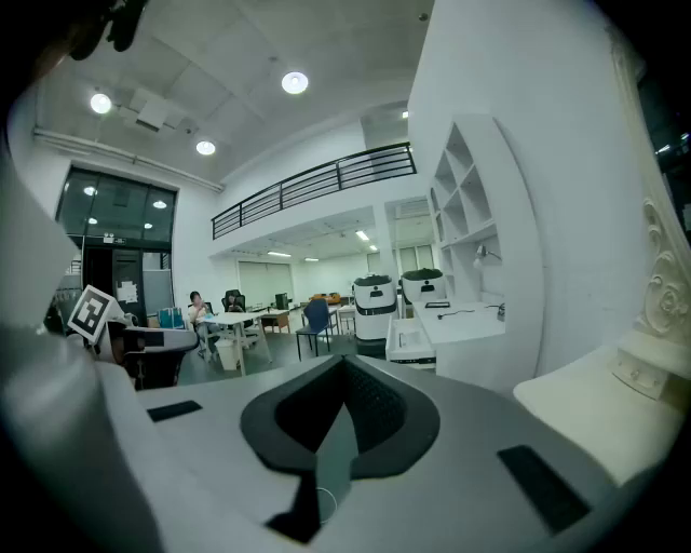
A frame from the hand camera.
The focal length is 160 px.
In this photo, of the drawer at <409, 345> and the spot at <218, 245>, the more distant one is the spot at <218, 245>.
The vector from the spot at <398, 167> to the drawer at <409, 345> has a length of three hundred twenty centimetres.
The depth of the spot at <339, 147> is three hundred twenty-two centimetres.
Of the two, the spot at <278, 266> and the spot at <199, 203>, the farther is the spot at <278, 266>.
